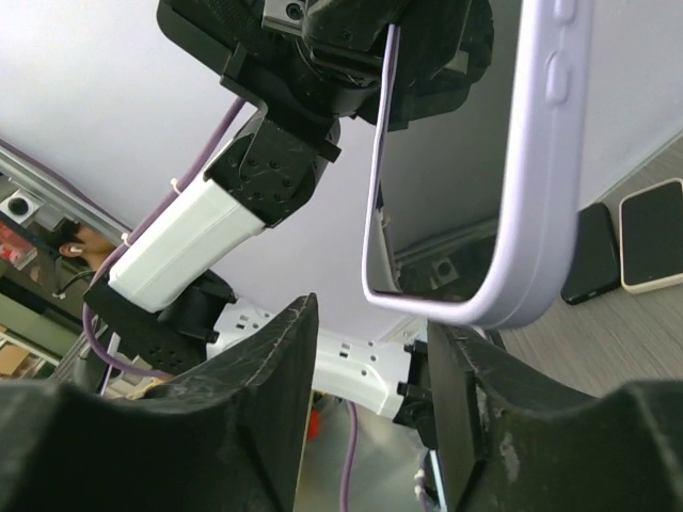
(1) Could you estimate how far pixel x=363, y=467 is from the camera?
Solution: About 65.9 centimetres
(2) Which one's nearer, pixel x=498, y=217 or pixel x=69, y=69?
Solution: Pixel x=498, y=217
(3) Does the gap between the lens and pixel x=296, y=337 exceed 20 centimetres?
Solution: No
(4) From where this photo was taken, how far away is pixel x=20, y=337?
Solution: About 381.4 centimetres
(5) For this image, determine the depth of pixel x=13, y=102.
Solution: About 64.7 centimetres
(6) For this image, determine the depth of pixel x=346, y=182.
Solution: About 69.5 centimetres
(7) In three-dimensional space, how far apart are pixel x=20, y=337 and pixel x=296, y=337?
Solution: About 451.3 centimetres
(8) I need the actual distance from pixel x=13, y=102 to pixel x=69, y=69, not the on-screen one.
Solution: About 9.5 centimetres
